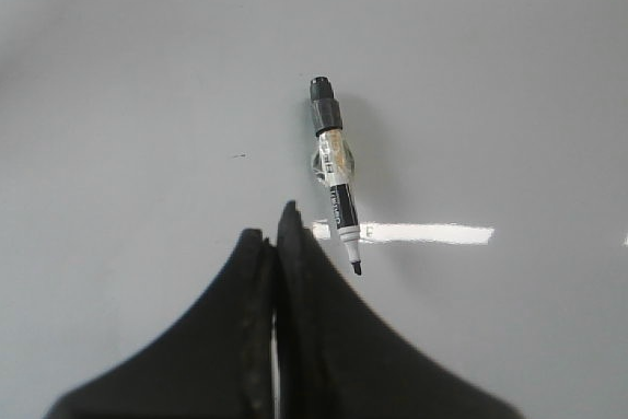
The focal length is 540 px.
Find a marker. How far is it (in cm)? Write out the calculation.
Position in the image: (325, 107)
Opposite edges: (319, 77), (354, 271)
Span in the image = √((354 − 319)² + (271 − 77)²) = 197 px
Actual span ≈ 13.5 cm
Distance = focal length × actual span / span in the image = 540 × 13.5 / 197 = 37.0 cm
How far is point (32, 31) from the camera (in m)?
0.405
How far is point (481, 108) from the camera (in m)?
0.397
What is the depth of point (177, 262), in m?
0.369
